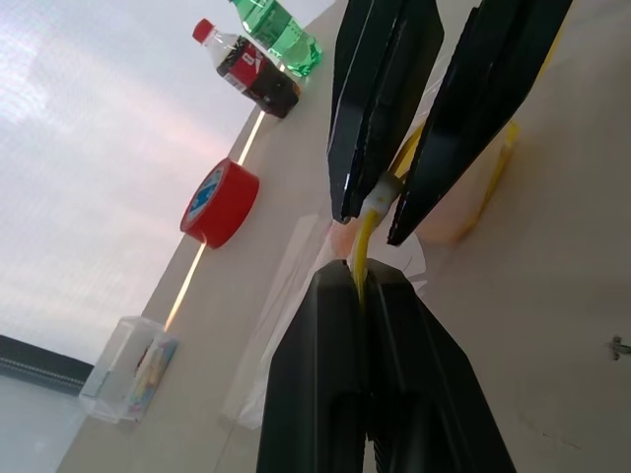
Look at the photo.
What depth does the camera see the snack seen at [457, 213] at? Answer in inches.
About 7.9 inches
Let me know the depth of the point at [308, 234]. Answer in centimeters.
About 33.2 centimeters
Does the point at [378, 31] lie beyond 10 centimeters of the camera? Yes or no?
No
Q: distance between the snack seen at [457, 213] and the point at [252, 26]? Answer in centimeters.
About 48.0 centimeters
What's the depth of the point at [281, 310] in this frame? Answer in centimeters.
About 30.2 centimeters
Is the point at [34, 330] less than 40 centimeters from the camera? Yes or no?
No
